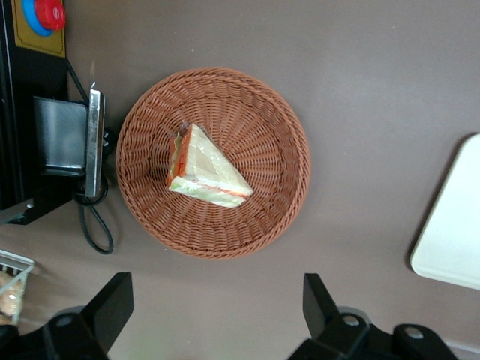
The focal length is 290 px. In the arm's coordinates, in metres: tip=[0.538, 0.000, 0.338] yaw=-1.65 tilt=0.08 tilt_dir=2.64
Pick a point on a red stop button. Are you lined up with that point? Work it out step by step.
Red stop button: at (45, 13)
Spot straight below the gripper: (239, 169)
Gap right in the picture ≈ -0.236 m
Gap up in the picture ≈ 0.212 m
Picture right, in the arm's axes = (cos(yaw), sin(yaw)) = (cos(-1.65), sin(-1.65)) = (-0.079, -0.997)
Picture up, in the arm's axes = (-sin(yaw), cos(yaw)) = (0.997, -0.079)
Move = gap right × picture right + gap up × picture up = -0.236 × (-0.079, -0.997) + 0.212 × (0.997, -0.079) = (0.230, 0.219) m
New position = tip + move = (0.538, 0.000) + (0.230, 0.219) = (0.768, 0.219) m
Distance to move = √(0.230² + 0.219²) = 0.318 m
Lined up (within 0.02 m)? 0.318 ≥ 0.02, so no
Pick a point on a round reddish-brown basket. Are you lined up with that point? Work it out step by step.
Round reddish-brown basket: at (270, 143)
Spot straight below the gripper: (239, 169)
Gap right in the picture ≈ 0.049 m
Gap up in the picture ≈ 0.040 m
Picture right, in the arm's axes = (cos(yaw), sin(yaw)) = (cos(-1.65), sin(-1.65)) = (-0.079, -0.997)
Picture up, in the arm's axes = (-sin(yaw), cos(yaw)) = (0.997, -0.079)
Move = gap right × picture right + gap up × picture up = 0.049 × (-0.079, -0.997) + 0.040 × (0.997, -0.079) = (0.036, -0.052) m
New position = tip + move = (0.538, 0.000) + (0.036, -0.052) = (0.574, -0.052) m
Distance to move = √(0.036² + (-0.052)²) = 0.063 m
Lined up (within 0.02 m)? 0.063 ≥ 0.02, so no
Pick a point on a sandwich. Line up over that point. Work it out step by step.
Sandwich: at (204, 171)
Spot straight below the gripper: (239, 169)
Gap right in the picture ≈ -0.043 m
Gap up in the picture ≈ 0.015 m
Picture right, in the arm's axes = (cos(yaw), sin(yaw)) = (cos(-1.65), sin(-1.65)) = (-0.079, -0.997)
Picture up, in the arm's axes = (-sin(yaw), cos(yaw)) = (0.997, -0.079)
Move = gap right × picture right + gap up × picture up = -0.043 × (-0.079, -0.997) + 0.015 × (0.997, -0.079) = (0.018, 0.042) m
New position = tip + move = (0.538, 0.000) + (0.018, 0.042) = (0.556, 0.042) m
Distance to move = √(0.018² + 0.042²) = 0.046 m
Lined up before moving (within 0.02 m)? 0.046 ≥ 0.02, so no
